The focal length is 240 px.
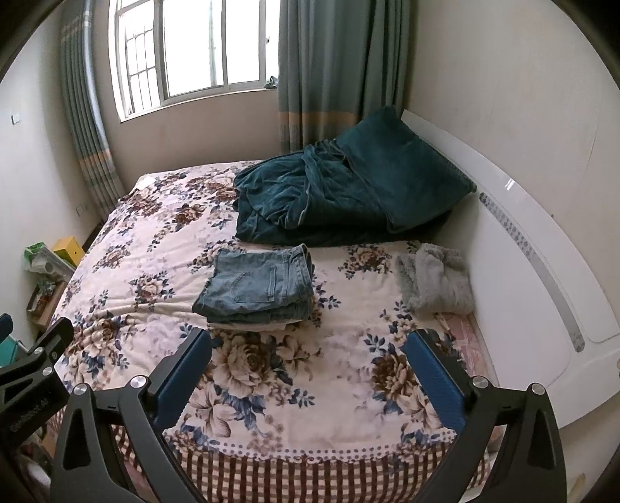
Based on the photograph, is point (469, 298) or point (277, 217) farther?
point (277, 217)

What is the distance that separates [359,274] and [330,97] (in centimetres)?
119.2

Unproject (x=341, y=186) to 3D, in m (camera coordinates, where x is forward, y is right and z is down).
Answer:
(0.926, 0.138, -0.311)

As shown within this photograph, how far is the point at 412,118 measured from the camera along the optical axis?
116.7cm

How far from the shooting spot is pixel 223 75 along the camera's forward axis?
1.224 metres

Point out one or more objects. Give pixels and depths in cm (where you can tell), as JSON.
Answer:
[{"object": "white headboard", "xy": [543, 248]}, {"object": "grey fluffy garment", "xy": [436, 279], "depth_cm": 70.1}]

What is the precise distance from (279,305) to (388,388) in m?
0.366

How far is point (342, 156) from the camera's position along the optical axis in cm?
105.5

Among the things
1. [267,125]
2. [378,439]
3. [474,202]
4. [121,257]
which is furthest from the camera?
[267,125]

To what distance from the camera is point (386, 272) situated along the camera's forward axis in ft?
2.739

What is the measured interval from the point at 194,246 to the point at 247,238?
0.229 m

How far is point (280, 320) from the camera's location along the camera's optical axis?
59.3 cm

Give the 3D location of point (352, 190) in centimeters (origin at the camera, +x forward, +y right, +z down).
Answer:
(91.4, 18.2, -29.0)

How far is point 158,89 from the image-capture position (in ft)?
3.934

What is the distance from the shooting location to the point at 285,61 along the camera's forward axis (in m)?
1.064

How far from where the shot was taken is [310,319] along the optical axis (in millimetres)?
700

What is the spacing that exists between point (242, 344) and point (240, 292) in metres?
0.155
